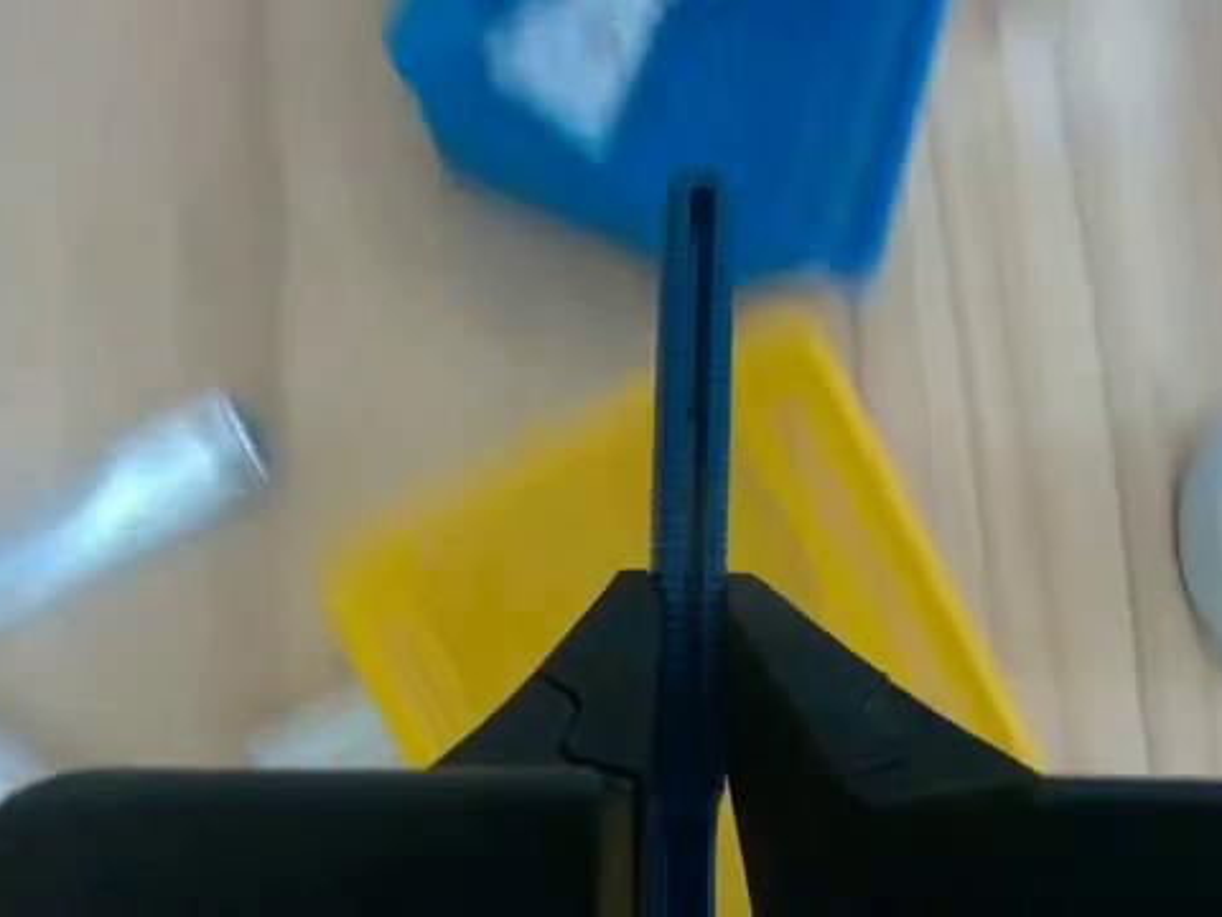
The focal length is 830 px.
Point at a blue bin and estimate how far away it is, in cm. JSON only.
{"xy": [782, 80], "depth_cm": 24.9}
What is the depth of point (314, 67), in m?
0.212
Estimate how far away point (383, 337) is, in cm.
20.8
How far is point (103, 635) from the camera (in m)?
0.181
